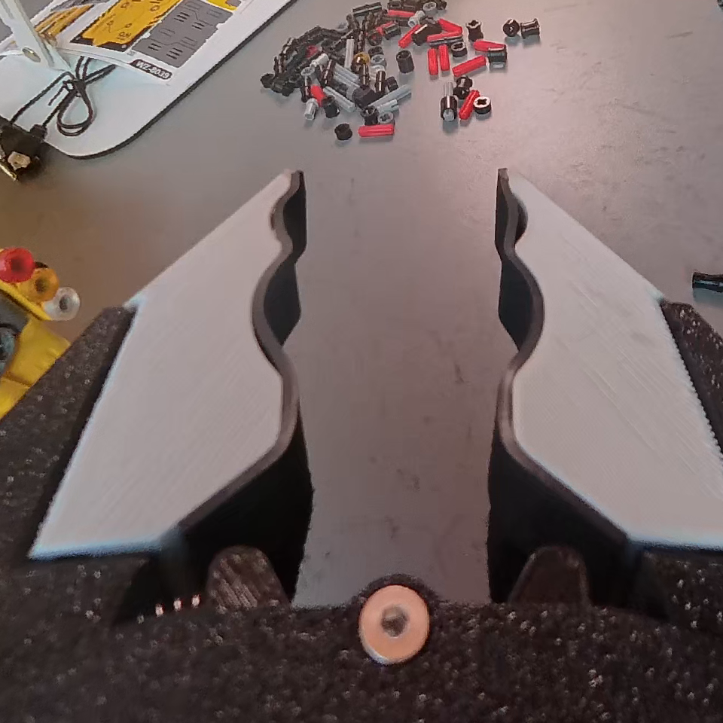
**Question:** quick check: the spot at x=7, y=586 or the spot at x=24, y=101 closer to cam?
**Answer:** the spot at x=7, y=586

**Question:** Between the spot at x=177, y=576 and the spot at x=602, y=50, how far is it?
**Answer:** 26.3 cm

**Question:** What is the direct line distance between the spot at x=485, y=535 and the spot at x=24, y=101?
**Answer:** 35.3 cm

**Question:** Camera-wise, the spot at x=564, y=550 or the spot at x=602, y=50, which is closer?
**Answer:** the spot at x=564, y=550

**Question:** Is the spot at x=485, y=535 more in the foreground than the spot at x=665, y=425? (yes/no)
**Answer:** no

**Question:** Give me the depth of the spot at x=177, y=576.
**Answer:** 7.1 cm

